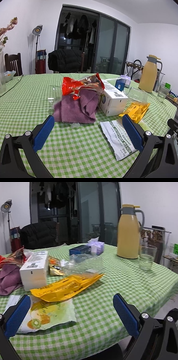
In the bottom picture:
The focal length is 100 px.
The yellow packet at (66,288) has a depth from the camera of 0.25 m.
The real-world distance between the fruit-print wrapper at (49,316) and the yellow packet at (66,288) is approximately 0.08 m.
In the depth comparison of the spot at pixel (52,328) and the spot at pixel (103,295), the closer one is the spot at pixel (52,328).
The fruit-print wrapper at (49,316) has a depth from the camera of 0.18 m.
Seen from the camera, the spot at pixel (44,319) lies at a depth of 0.17 m.
In the depth comparison of the spot at pixel (46,292) and the spot at pixel (40,222), the closer one is the spot at pixel (46,292).
The spot at pixel (40,222) and the spot at pixel (46,292) sit about 1.18 m from each other.
